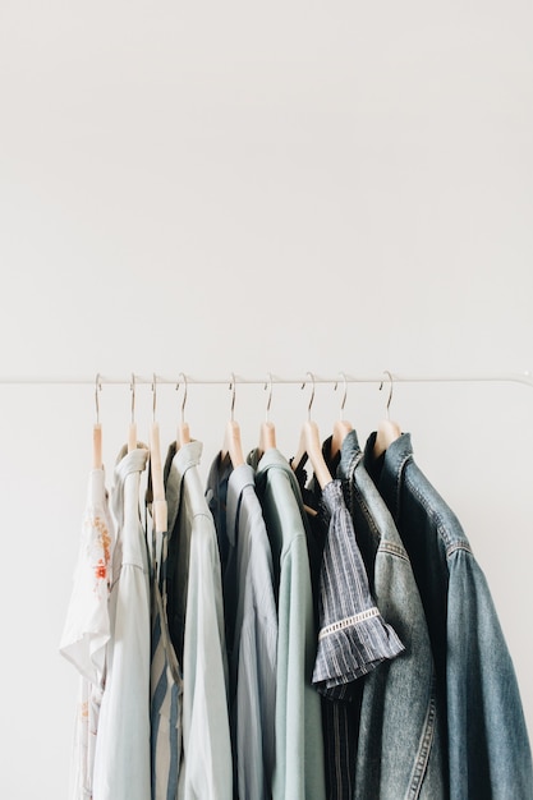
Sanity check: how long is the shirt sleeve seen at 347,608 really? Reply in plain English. Best guess, 0.31 meters.
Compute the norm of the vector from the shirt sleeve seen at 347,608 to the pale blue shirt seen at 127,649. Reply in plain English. Somewhere around 0.32 meters.
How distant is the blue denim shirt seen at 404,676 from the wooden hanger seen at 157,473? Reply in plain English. 0.48 meters or so.
